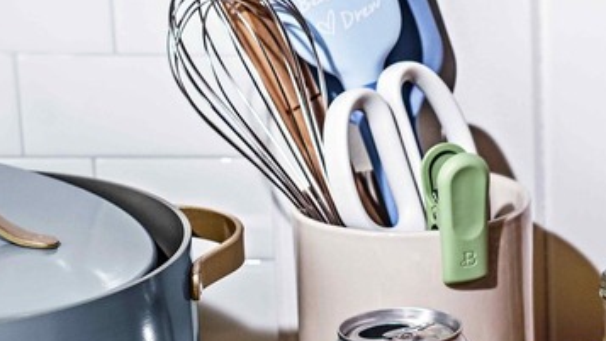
Between the surface at (128,270) and the surface at (603,2), the one that lies farther from the camera is the surface at (603,2).
The depth at the ceramic utensil holder at (421,284) is 4 ft.
The distance between the lens and the wire whisk at (253,78) is 5 ft.
Between the surface at (75,246) and the surface at (9,7), the nearer to the camera turns out to be the surface at (75,246).
The distance from the surface at (128,270) to the surface at (603,2) is 1 ft.
